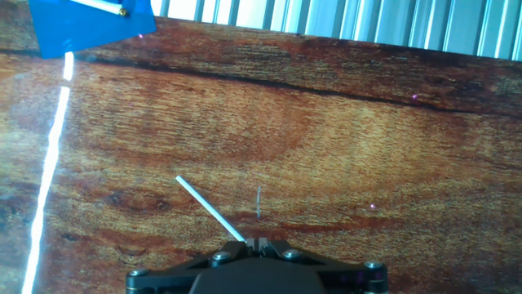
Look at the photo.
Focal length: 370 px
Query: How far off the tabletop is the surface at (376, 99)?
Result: 0.0 cm
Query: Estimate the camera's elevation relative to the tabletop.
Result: 42.4 cm
